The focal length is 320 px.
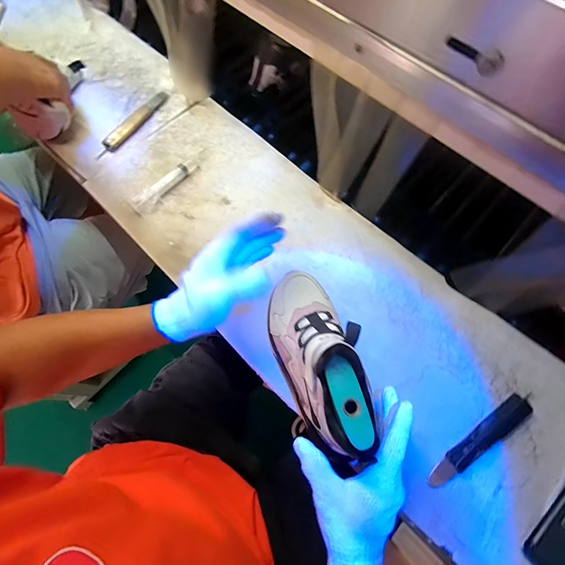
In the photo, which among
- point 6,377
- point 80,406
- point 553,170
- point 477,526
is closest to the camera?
point 553,170

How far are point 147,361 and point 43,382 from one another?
85.5 cm

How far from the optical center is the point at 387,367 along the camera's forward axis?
0.445 meters

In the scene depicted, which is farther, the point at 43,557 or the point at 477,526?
the point at 477,526

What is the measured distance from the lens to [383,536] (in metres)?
0.330

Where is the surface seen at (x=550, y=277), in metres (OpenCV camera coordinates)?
(0.309, -0.006, 0.364)

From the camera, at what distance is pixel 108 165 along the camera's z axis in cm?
57.9

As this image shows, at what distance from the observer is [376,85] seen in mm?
359

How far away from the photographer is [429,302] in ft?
1.550

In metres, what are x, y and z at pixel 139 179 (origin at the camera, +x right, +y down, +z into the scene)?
(-0.256, -0.184, 0.563)

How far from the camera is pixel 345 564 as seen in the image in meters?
0.320

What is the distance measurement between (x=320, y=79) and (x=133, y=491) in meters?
0.537

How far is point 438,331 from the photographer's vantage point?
46.0cm

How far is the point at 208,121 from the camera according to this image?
611 millimetres

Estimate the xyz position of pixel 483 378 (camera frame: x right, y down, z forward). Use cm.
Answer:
(28.0, 13.4, 43.9)

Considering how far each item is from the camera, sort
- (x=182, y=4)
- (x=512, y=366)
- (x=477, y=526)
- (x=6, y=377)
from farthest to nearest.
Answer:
(x=182, y=4) → (x=512, y=366) → (x=477, y=526) → (x=6, y=377)

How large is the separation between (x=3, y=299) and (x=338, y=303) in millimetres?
616

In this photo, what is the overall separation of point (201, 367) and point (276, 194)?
35.6cm

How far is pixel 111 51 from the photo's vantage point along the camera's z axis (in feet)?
2.271

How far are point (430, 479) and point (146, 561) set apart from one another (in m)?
0.328

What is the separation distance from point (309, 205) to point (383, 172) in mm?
132

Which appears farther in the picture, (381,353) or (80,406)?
(80,406)

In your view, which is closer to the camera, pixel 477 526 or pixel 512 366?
pixel 477 526
